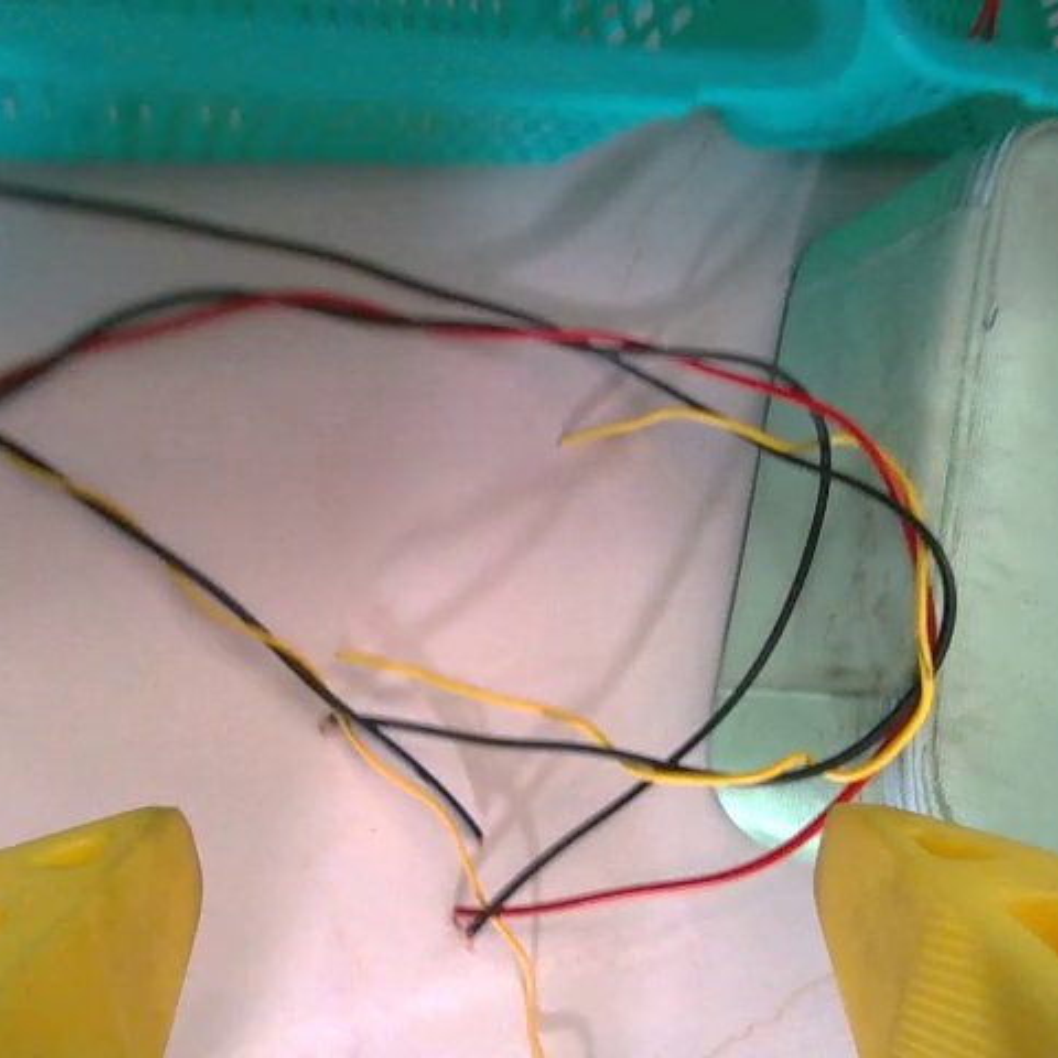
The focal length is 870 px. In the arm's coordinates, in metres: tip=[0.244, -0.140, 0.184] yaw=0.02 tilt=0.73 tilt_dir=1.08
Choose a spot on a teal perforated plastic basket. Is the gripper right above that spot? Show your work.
Teal perforated plastic basket: at (34, 78)
Going straight down, the gripper lands at: (271, 748)
Gap right in the image ≈ -0.061 m
Gap up in the image ≈ 0.126 m
Image right, in the arm's axes = (cos(yaw), sin(yaw)) = (cos(0.02), sin(0.02)) = (1.000, 0.020)
Image up, in the arm's axes = (-sin(yaw), cos(yaw)) = (-0.020, 1.000)
Move = gap right · image right + gap up · image up = -0.061 · (1.000, 0.020) + 0.126 · (-0.020, 1.000) = (-0.064, 0.125) m
New position = tip + move = (0.244, -0.140) + (-0.064, 0.125) = (0.180, -0.015) m
Length of the move = √((-0.064)² + 0.125²) = 0.140 m
Lined up (within 0.02 m)? 0.140 ≥ 0.02, so no
